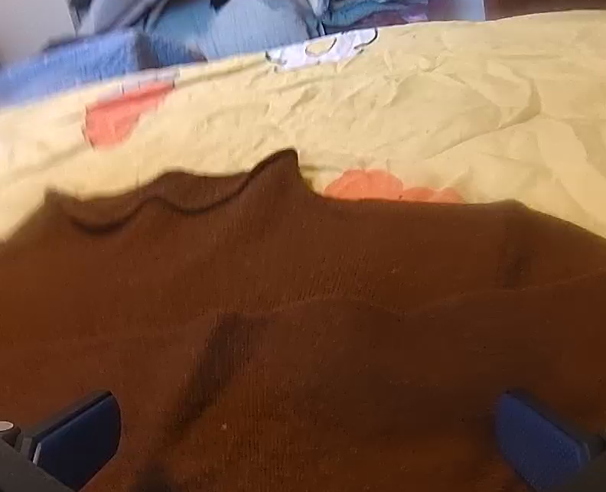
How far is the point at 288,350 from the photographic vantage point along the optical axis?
0.18 metres

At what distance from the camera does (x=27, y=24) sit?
2.42 meters

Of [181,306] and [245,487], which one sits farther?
[181,306]

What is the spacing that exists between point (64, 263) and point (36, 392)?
0.09 m

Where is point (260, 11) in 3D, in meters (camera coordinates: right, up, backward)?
(-0.139, 0.765, -1.743)

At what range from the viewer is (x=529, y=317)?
0.551ft

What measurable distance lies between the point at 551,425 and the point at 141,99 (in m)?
0.49

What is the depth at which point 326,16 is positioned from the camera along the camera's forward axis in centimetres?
183.1

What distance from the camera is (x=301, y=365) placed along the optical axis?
17.6 centimetres

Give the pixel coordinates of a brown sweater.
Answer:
[319,301]

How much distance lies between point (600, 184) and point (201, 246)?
18.3cm

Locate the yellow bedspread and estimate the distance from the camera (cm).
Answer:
[548, 133], 27.9 cm

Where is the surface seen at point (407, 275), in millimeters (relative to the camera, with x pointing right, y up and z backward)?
(37, -11, -201)

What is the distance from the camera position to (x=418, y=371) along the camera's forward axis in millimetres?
163

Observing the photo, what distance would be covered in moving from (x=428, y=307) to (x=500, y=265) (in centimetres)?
3.2

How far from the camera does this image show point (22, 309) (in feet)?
0.80

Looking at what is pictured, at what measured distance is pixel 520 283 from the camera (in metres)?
0.18

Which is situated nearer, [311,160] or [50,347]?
[50,347]

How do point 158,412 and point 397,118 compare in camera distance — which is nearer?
point 158,412
